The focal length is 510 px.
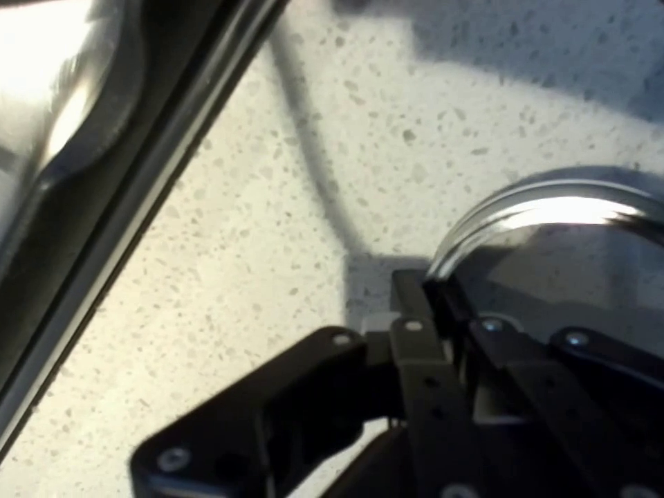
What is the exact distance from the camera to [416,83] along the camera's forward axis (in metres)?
0.150

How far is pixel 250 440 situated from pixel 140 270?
0.107m

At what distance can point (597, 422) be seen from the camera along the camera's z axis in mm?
86

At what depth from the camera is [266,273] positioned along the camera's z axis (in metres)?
0.176

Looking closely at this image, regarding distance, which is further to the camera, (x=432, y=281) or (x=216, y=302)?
(x=216, y=302)

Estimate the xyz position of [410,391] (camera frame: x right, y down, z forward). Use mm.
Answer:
(15, 27, 94)

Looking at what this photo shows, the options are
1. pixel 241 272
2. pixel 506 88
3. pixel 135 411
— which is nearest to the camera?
pixel 506 88

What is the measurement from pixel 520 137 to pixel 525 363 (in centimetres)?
7.8

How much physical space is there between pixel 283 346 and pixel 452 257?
71 millimetres

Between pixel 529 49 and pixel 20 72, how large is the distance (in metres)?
0.168

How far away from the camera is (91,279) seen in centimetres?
16.5

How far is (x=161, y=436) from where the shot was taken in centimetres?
8.9

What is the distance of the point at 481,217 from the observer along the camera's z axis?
157mm

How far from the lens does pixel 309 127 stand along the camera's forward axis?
0.513ft

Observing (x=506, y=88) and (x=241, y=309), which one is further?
(x=241, y=309)

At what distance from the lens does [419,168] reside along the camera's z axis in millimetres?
159

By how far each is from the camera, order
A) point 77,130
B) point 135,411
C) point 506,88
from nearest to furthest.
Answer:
point 77,130, point 506,88, point 135,411

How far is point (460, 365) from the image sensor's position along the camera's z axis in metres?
0.132

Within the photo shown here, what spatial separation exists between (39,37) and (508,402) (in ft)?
0.599

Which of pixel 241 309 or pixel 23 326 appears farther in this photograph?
pixel 241 309

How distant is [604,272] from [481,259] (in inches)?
1.63

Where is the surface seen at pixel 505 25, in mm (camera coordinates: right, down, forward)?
(49, -63, 143)

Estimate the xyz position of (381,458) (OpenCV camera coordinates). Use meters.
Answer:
(0.008, 0.036, 0.086)
